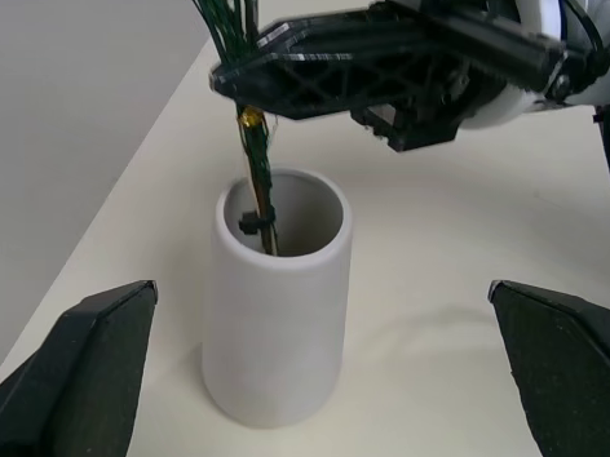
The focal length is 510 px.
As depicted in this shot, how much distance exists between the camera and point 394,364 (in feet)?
1.04

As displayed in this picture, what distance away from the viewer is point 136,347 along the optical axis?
0.09m

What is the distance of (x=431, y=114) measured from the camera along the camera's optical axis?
7.55 inches

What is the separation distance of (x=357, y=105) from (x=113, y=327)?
0.12 metres

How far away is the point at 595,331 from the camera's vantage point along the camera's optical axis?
0.07 meters

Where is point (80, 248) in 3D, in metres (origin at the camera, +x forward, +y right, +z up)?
(0.356, -0.161, -0.014)

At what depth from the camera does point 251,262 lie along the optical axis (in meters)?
0.20

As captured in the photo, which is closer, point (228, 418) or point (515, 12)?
point (515, 12)

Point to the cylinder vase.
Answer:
(277,324)

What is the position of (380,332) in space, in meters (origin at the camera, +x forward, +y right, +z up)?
(0.330, 0.049, -0.068)

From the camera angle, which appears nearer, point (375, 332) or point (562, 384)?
point (562, 384)

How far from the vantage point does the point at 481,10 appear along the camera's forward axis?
0.545ft

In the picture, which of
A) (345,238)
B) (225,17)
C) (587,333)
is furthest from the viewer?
(345,238)

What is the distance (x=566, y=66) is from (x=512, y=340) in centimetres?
8.9

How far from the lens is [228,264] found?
0.663 feet

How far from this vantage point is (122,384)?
0.08 meters

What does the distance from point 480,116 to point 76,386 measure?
182 millimetres

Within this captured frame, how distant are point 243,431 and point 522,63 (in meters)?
0.23
